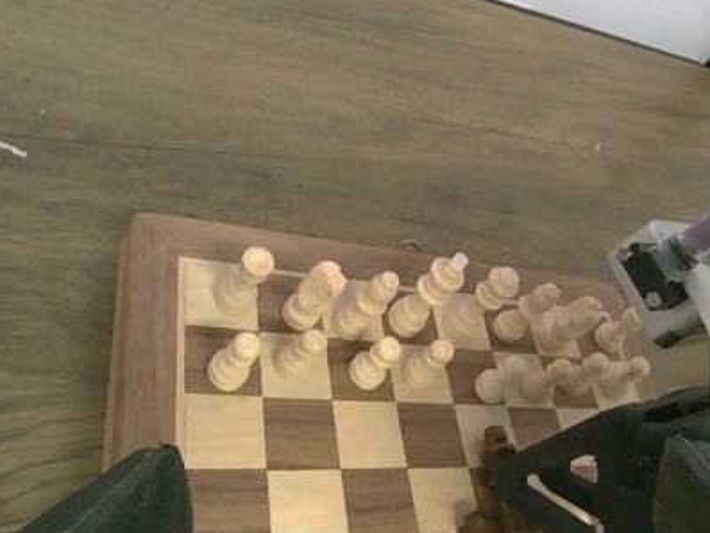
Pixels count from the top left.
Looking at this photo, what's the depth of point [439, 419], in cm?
31.9cm
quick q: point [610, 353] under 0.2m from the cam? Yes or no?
no
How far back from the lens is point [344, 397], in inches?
12.0in
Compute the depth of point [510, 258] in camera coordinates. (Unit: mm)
441mm
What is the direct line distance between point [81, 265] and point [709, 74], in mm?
726mm
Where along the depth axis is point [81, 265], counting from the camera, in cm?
31.7cm
